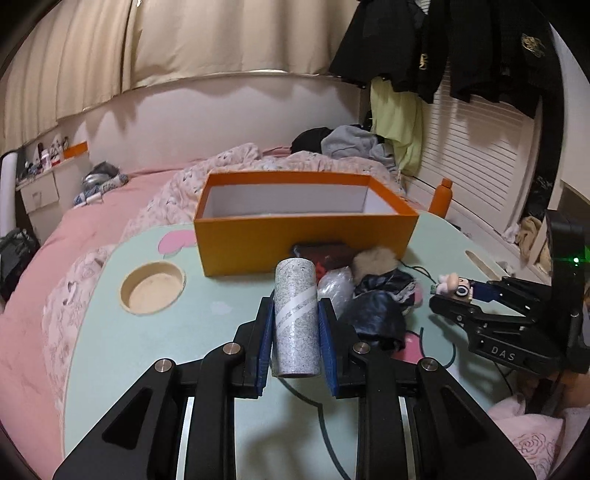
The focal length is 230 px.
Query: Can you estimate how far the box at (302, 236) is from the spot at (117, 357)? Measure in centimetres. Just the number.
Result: 20.3
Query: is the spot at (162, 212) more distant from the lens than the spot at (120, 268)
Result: yes
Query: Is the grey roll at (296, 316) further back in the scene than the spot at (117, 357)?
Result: no
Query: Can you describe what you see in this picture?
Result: Your gripper is holding a silvery roll above a pale green table with an open box, a round bowl and a pile of small items, with a pink bed and hanging clothes in a bedroom behind it.
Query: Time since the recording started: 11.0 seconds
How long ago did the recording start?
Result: The recording started 11.0 seconds ago.
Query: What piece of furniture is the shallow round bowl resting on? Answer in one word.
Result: Table
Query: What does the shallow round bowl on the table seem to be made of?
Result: The shallow round bowl seems to be made of wood.
